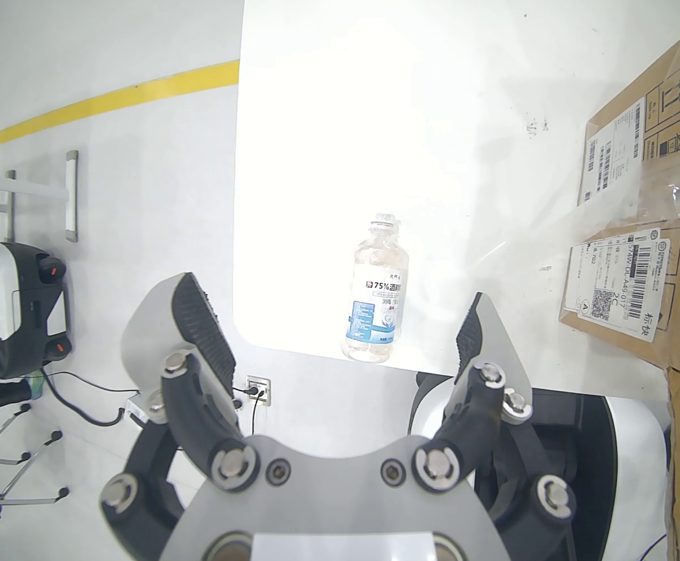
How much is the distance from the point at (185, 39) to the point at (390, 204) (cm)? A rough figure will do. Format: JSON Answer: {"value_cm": 143}
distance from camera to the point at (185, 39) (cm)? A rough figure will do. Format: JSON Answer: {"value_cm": 111}
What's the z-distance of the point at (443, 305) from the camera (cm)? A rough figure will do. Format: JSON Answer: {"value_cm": 35}
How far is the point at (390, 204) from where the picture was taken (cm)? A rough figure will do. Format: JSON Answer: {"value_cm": 36}
